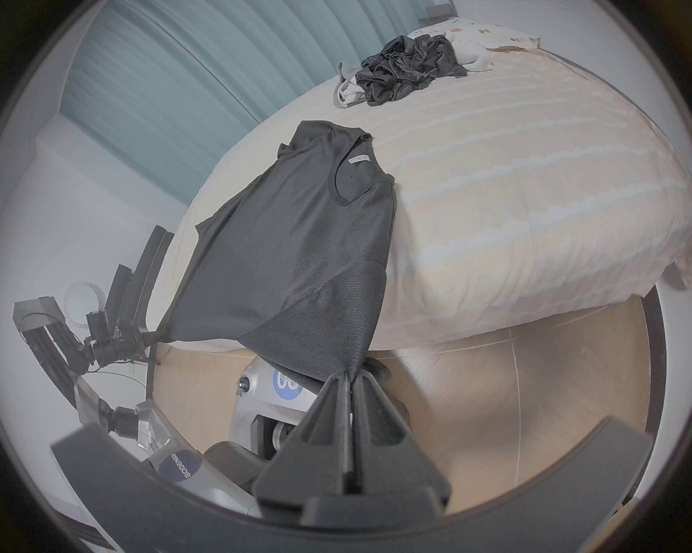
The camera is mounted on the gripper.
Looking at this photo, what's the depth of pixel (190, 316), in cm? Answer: Close to 34.2 cm.
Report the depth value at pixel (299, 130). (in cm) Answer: Maybe 40.0 cm.
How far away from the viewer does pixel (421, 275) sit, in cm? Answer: I'd say 17.0 cm.
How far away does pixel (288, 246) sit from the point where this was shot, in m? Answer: The camera is 0.254 m from pixel (288, 246).
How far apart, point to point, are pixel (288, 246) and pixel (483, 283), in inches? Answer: About 9.4 in.
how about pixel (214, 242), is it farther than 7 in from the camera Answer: yes
